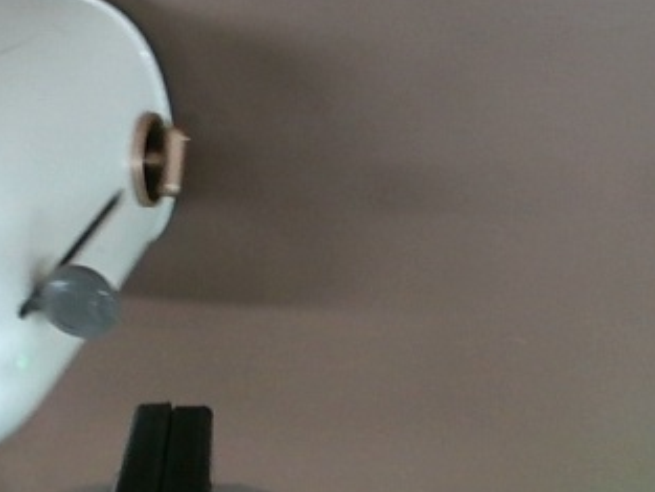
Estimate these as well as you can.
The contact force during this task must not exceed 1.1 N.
[request] Measure the straight-line distance from the small tan dial at (160, 160) to pixel (459, 336). Answer in millimetres. Digits only.
[reply] 169
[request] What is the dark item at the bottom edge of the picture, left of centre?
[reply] The gripper's black fingers
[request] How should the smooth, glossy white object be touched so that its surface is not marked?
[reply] Gently, without scraping it
[request] Please verify whether the lens is less than 200 millimeters from pixel (116, 451).
[reply] No
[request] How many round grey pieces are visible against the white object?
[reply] One
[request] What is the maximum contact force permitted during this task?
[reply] 1.1 N
